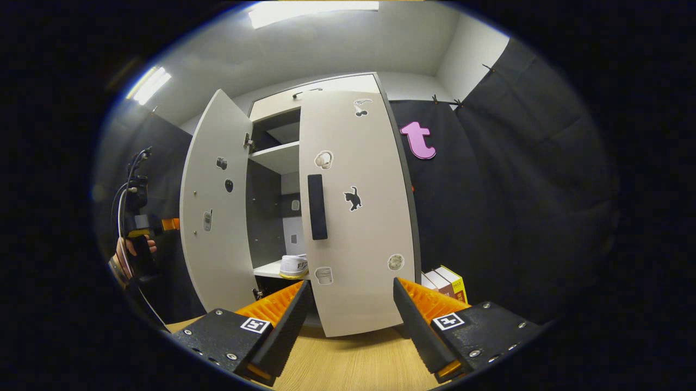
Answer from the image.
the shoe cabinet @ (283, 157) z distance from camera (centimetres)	62
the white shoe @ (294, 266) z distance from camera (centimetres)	42
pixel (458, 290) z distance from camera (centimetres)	39
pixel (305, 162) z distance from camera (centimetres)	41
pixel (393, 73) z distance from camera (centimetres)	163
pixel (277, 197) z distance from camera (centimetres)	74
